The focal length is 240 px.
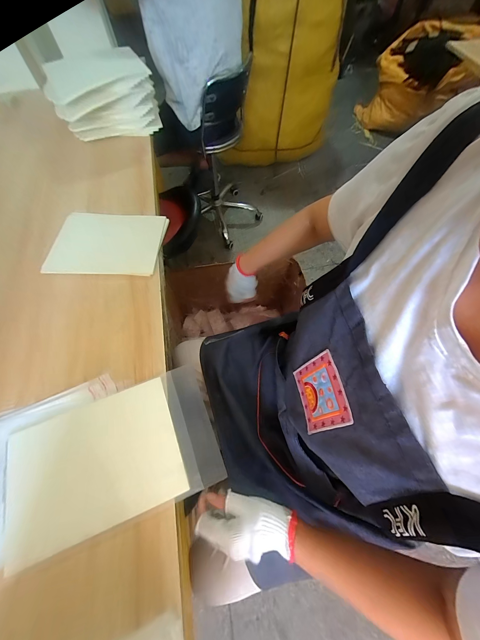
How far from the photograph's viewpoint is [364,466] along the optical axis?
0.223 metres

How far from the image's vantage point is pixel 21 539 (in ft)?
1.112

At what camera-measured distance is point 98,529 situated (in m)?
0.346

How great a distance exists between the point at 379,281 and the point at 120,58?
0.869 m

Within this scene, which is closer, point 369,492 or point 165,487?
point 369,492

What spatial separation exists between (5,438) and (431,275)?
60.7 centimetres

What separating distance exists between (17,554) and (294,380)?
449mm

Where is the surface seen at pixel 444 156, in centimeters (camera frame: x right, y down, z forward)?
(16.3, -13.1, 19.3)

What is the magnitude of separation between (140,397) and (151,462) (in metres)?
0.105

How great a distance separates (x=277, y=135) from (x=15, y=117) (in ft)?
5.144

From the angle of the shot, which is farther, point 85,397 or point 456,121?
point 85,397

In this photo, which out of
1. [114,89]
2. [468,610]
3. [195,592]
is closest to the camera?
[468,610]

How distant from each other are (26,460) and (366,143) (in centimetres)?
280.5

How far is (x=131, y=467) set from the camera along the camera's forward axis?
15.06 inches

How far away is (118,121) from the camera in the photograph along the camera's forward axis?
702mm

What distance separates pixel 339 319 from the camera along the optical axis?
0.859 ft

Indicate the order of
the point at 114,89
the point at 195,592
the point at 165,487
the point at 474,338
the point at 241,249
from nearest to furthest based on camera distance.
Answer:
the point at 474,338 → the point at 165,487 → the point at 195,592 → the point at 114,89 → the point at 241,249

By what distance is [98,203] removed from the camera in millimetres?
801

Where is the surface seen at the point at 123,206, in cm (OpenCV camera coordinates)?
(-40.4, -39.2, 83.6)

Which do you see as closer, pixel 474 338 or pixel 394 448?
pixel 474 338

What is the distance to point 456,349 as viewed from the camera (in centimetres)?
15.3

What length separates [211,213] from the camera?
5.702ft

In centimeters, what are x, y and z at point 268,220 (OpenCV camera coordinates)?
(21.1, -73.8, 177.9)
